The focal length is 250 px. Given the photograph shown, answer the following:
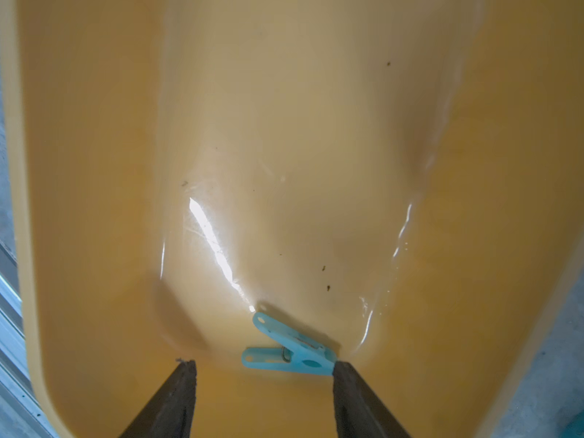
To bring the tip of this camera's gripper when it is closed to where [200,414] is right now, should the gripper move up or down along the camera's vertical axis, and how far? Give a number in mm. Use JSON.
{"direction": "down", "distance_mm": 42}

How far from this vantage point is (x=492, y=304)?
0.097 m

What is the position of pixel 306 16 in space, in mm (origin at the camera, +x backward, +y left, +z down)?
(-120, -6, -87)

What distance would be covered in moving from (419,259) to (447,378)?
5.0cm

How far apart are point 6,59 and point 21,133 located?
1.9 cm

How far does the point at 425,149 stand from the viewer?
0.136 m

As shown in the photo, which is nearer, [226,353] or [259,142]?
[259,142]

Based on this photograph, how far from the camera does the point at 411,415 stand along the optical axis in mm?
114

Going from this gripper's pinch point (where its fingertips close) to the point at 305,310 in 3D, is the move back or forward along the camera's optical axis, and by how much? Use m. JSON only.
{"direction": "forward", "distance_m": 0.054}

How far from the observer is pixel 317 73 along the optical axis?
0.124 metres

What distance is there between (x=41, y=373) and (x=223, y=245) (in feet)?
0.290

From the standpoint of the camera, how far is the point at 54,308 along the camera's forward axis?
82 millimetres

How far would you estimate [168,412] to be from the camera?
62mm

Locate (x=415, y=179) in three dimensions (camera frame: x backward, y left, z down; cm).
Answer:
(-13.8, -6.3, -1.8)

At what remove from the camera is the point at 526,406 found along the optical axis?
0.171m

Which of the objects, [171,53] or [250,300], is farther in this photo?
[250,300]

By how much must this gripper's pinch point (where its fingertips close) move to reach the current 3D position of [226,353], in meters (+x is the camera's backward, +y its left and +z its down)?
(-0.058, 0.032, 0.025)

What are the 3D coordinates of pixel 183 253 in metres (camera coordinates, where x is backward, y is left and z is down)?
(-0.136, 0.064, 0.019)

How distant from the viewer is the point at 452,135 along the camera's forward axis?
0.129 meters

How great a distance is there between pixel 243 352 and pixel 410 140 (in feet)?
0.481

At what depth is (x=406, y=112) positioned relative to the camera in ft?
0.430

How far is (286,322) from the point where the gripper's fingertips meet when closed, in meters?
0.054

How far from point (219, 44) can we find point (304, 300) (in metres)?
0.133

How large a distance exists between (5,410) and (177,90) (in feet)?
0.800
